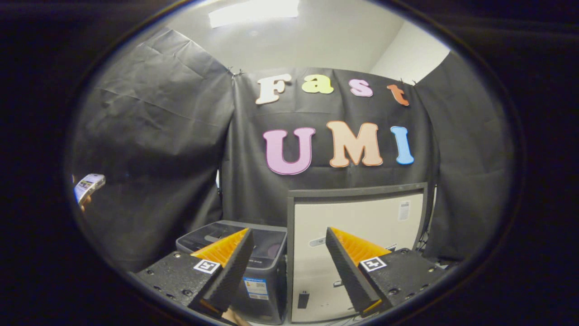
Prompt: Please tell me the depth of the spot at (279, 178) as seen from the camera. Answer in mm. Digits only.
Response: 798

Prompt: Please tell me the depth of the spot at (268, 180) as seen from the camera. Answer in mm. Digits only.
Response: 800

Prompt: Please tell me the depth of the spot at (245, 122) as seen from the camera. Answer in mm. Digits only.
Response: 870

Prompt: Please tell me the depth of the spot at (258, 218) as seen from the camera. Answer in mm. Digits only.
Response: 785

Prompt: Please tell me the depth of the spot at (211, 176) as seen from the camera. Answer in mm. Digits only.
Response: 773

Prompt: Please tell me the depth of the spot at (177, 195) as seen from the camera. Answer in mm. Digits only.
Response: 531

